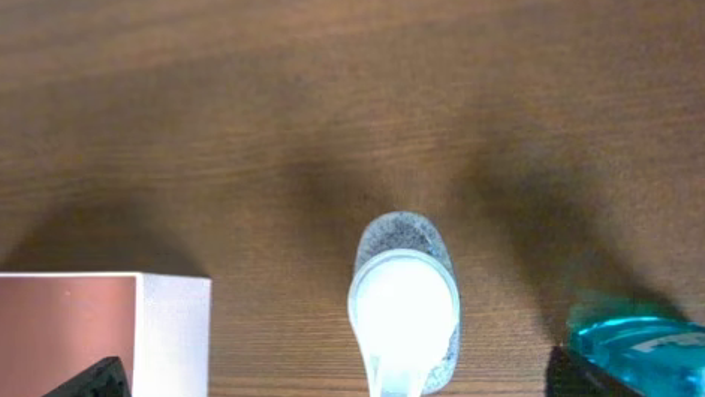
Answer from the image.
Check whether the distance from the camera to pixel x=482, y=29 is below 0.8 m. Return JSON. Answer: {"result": true}
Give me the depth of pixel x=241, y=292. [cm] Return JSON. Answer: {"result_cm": 32.9}
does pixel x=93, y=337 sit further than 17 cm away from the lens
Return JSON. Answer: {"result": true}
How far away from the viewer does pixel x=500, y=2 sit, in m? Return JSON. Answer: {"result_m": 0.347}
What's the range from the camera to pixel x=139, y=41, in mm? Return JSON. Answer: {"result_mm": 377}
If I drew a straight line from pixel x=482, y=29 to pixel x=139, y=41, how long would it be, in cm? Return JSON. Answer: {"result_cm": 26.2}
